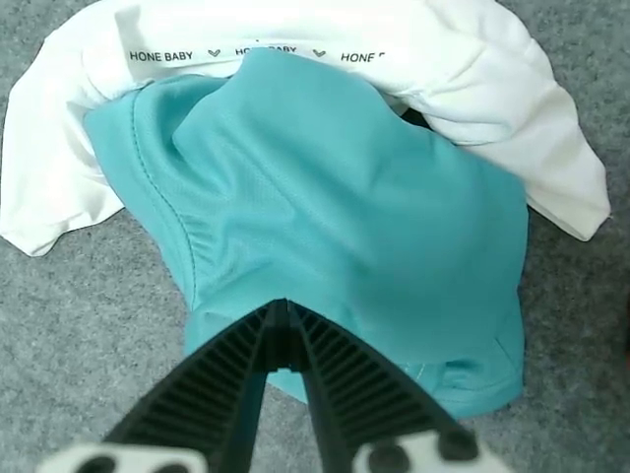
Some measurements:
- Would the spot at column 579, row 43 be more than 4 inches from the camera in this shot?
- Yes.
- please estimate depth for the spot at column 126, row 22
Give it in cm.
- Roughly 18.3 centimetres.
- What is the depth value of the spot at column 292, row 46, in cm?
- Roughly 18.6 centimetres.
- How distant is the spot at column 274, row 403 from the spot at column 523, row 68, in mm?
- Roughly 190 millimetres.
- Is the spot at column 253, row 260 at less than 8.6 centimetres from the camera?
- No.
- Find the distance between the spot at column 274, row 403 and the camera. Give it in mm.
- Roughly 227 millimetres.
